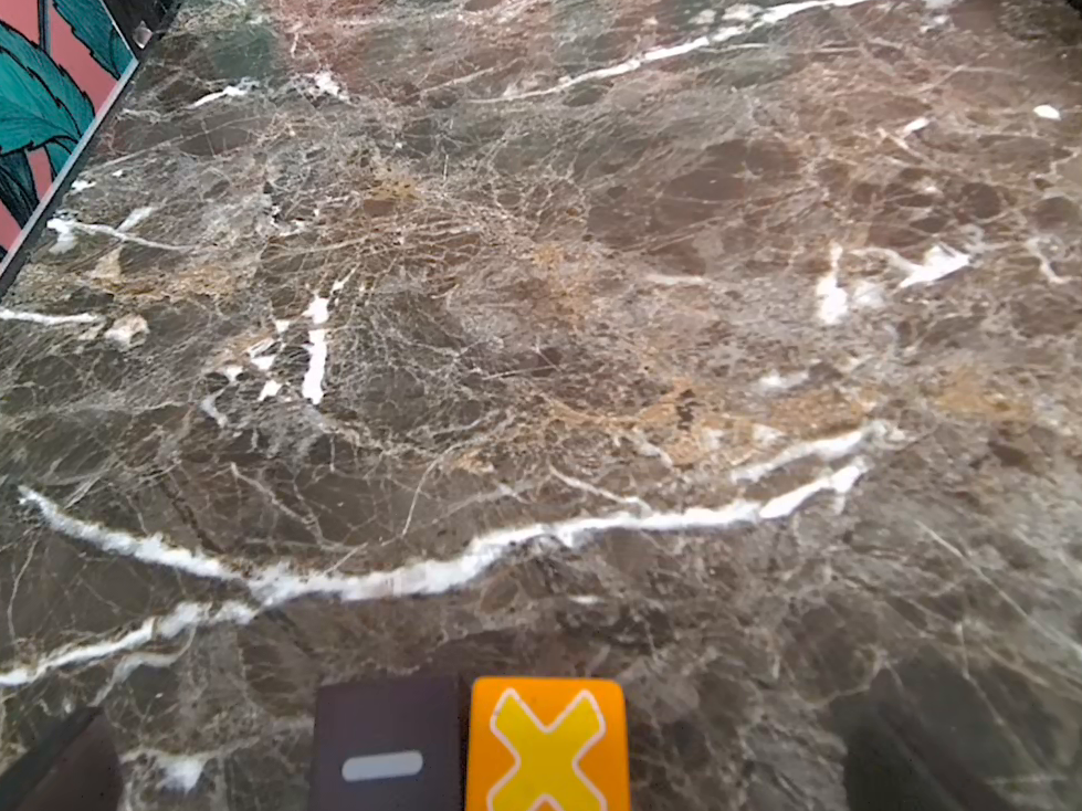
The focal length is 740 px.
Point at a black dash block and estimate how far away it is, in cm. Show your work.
Location: (382, 771)
Edge pixels: (310, 770), (463, 773)
Size in the image = √((463 - 310)² + (773 - 770)²) = 153 px
Physical size ≈ 3.0 cm
Distance = focal length · physical size / size in the image = 740 · 3.0 / 153 = 14.5 cm
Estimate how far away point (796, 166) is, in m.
0.235
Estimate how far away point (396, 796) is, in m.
0.136
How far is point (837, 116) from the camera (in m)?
0.244
